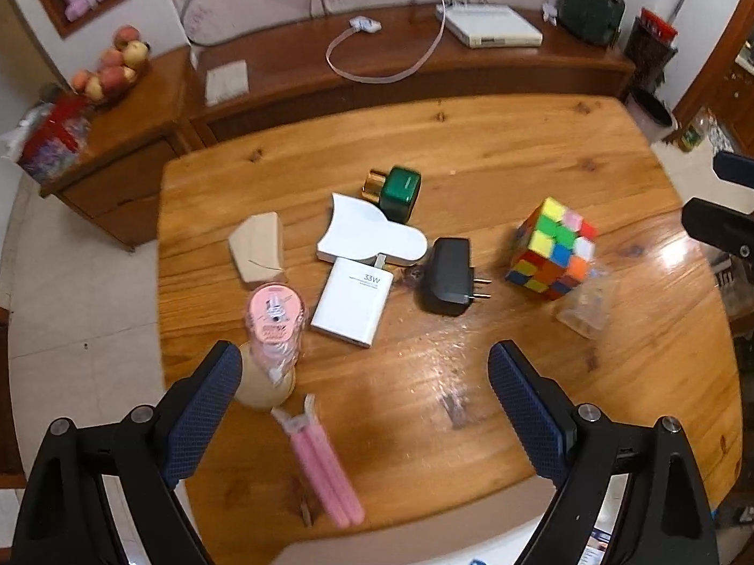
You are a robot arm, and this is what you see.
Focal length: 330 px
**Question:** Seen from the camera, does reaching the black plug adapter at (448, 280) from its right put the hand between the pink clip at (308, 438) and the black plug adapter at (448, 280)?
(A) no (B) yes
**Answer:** A

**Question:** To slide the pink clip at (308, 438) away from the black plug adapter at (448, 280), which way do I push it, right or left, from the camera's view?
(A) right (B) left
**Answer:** B

